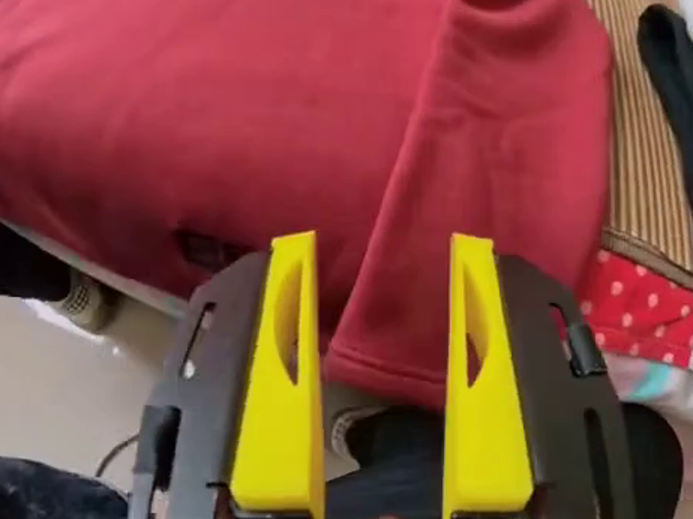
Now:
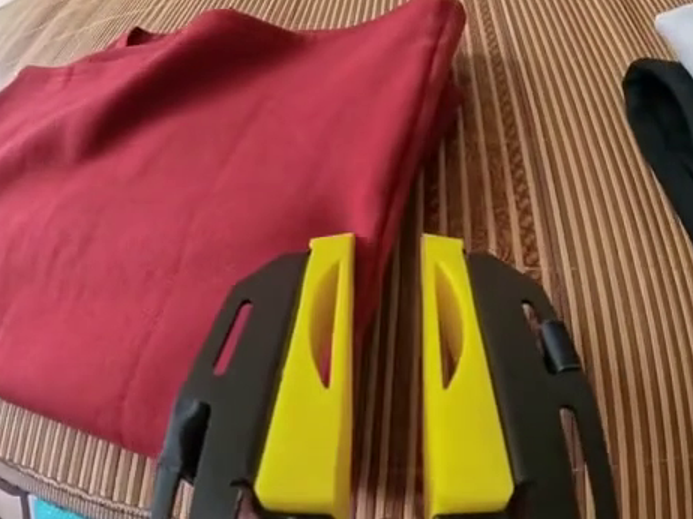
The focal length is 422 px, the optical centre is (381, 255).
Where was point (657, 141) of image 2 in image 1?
[651, 54]
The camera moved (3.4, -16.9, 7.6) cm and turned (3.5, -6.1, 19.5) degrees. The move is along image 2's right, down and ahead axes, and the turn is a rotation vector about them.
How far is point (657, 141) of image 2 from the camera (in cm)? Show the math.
Same point in image 1: (651, 54)
Lens distortion: too large to triangulate
Estimated depth ≈ 22.4 cm
